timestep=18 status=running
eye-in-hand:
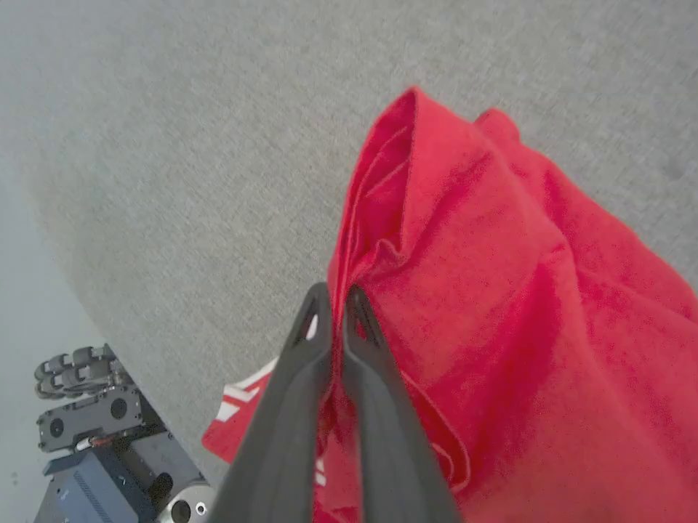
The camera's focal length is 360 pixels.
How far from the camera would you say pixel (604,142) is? 13.2 centimetres
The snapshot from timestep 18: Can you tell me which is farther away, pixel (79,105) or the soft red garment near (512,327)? pixel (79,105)
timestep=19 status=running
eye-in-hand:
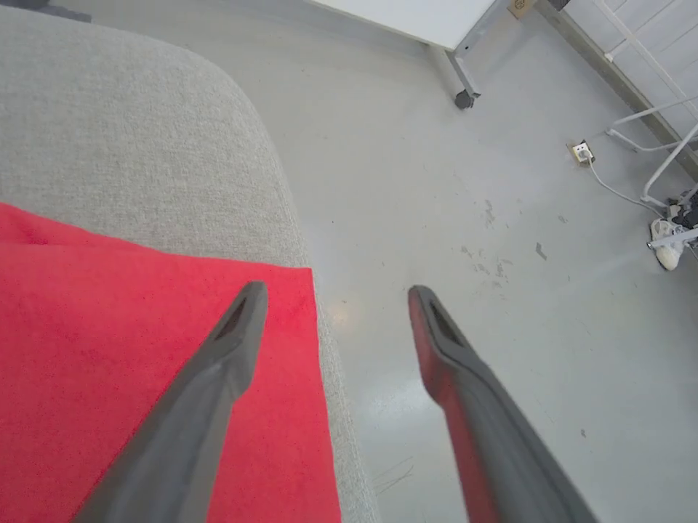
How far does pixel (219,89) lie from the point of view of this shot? 30.7 centimetres
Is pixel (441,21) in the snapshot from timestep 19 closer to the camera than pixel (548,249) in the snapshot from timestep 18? no
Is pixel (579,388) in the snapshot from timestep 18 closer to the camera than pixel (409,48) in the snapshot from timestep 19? yes
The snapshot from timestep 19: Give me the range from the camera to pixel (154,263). 17.3 centimetres
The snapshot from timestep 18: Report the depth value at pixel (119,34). 21.3 centimetres
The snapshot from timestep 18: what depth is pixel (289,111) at 16.8 centimetres
